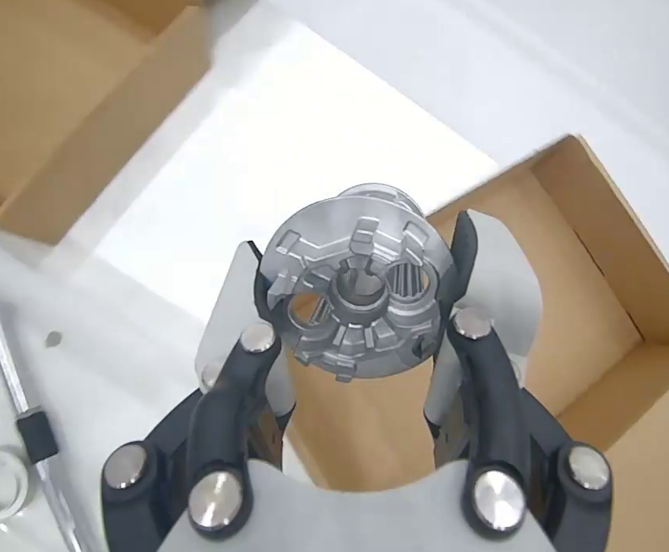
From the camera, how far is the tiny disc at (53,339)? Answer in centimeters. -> Roughly 30.5 cm from the viewpoint.
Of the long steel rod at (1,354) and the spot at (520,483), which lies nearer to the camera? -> The spot at (520,483) is closer to the camera.
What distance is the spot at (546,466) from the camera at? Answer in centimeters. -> Roughly 7.2 cm.
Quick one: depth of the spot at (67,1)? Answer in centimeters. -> Its depth is about 32.4 cm.
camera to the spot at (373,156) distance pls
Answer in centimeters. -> Somewhere near 32.8 cm.
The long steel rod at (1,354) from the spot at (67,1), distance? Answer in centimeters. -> Roughly 30.7 cm.
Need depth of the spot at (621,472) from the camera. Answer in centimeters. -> Somewhere near 25.3 cm.
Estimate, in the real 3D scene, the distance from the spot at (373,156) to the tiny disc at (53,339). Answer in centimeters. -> The distance is about 28.5 cm.
